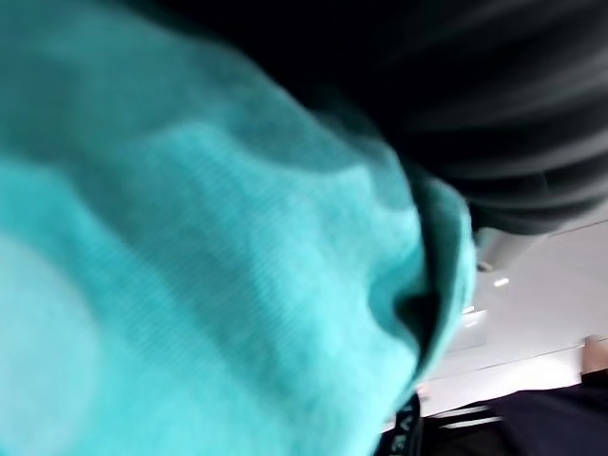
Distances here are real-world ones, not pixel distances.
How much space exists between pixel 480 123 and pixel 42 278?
0.290 feet

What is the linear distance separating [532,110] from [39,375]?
0.336 ft

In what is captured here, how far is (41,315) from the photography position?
4.4cm

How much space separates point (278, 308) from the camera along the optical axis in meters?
0.055

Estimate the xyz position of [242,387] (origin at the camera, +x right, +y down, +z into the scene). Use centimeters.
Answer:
(-1.5, 3.2, 6.2)

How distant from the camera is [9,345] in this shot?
4.2 cm

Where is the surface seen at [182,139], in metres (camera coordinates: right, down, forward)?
(-0.022, -0.017, 0.049)

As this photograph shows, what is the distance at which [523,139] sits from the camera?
0.067 meters

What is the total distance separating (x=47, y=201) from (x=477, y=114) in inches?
3.25

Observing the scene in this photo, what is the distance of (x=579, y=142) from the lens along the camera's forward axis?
0.066 metres

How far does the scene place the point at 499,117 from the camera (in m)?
0.063

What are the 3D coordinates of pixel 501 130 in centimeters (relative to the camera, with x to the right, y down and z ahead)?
(4.3, -2.4, 6.6)

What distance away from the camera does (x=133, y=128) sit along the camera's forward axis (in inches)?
1.86

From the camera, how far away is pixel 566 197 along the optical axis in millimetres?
80

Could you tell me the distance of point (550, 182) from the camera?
0.077 metres

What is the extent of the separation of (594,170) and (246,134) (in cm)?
8.7

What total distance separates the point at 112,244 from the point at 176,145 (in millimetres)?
19

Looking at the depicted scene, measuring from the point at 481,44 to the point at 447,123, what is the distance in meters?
0.016
